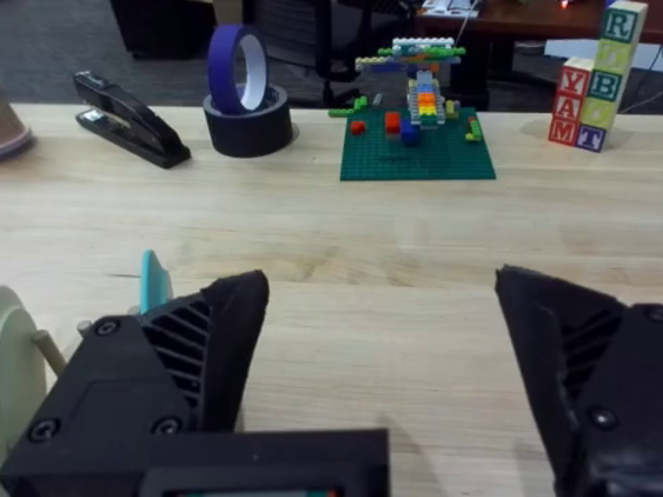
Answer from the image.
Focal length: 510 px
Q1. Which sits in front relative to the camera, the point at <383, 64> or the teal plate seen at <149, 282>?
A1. The teal plate seen at <149, 282>.

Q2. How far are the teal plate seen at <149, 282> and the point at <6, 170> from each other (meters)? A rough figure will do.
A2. About 0.44 meters.

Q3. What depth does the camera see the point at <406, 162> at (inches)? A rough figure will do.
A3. About 21 inches.

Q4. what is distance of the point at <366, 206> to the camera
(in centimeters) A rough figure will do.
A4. About 48 centimeters.

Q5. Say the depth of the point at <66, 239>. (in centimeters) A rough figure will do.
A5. About 48 centimeters.

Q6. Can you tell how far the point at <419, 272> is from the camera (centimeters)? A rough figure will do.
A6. About 41 centimeters.

